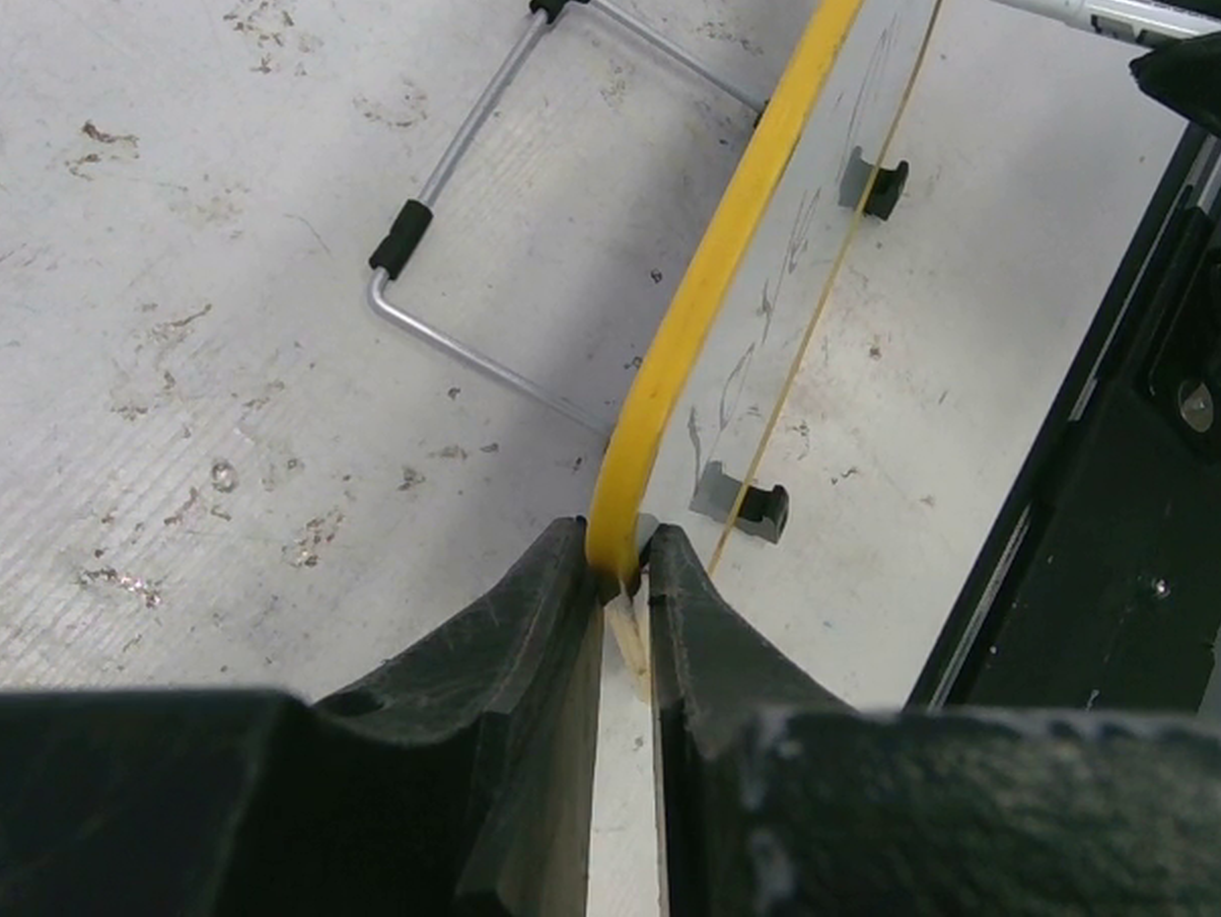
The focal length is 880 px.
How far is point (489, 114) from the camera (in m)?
0.318
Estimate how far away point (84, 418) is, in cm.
24.8
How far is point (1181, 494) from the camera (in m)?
0.460
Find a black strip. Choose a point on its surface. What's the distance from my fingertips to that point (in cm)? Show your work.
Where the fingertips would meet: pixel (620, 541), depth ≈ 14.9 cm
Black strip: pixel (394, 248), depth ≈ 29.1 cm
Forward = object depth - fingertip depth = 29.1 - 14.9 = 14.2 cm
Right of the fingertips ≈ -8.0 cm
Down from the fingertips ≈ -8.1 cm
Distance = √(forward² + right² + down²) = √(14.2² + (-8.0)² + (-8.1)²) = 18.2 cm
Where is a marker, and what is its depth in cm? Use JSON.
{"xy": [1140, 23], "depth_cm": 21.3}
